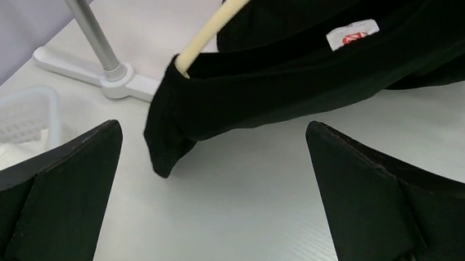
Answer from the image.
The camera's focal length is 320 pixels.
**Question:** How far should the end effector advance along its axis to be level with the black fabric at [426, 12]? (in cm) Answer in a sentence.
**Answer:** The forward distance from the fingertips along the gripper's axis to the black fabric at [426, 12] is 7.2 cm.

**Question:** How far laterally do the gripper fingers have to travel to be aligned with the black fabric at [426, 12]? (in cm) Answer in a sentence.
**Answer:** The TCP must translate sideways to align with the black fabric at [426, 12], by 12.1 cm to the right.

